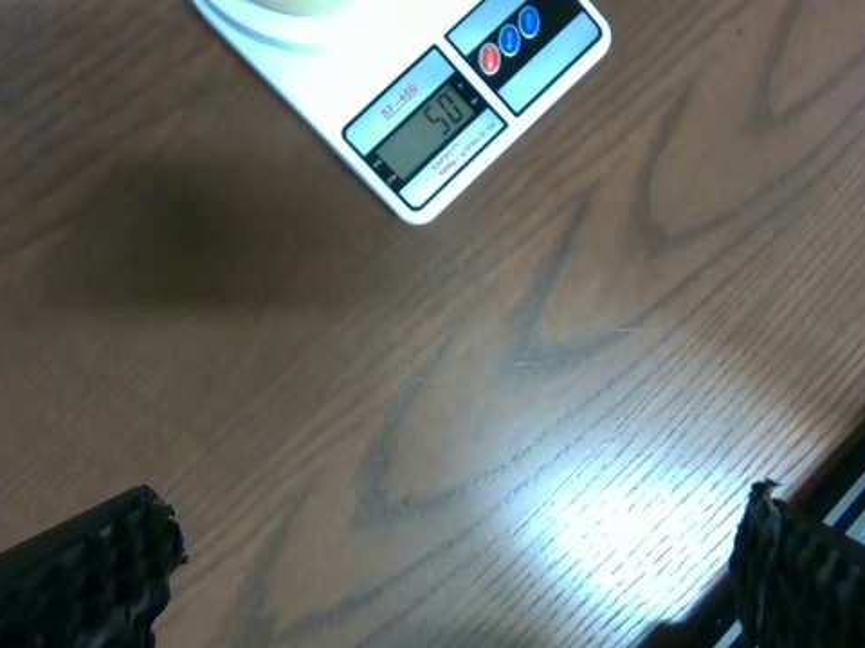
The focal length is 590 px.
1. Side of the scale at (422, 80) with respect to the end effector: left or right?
Left
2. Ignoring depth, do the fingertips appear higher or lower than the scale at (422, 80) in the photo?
Lower
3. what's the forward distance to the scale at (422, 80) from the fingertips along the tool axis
Approximately 250 millimeters
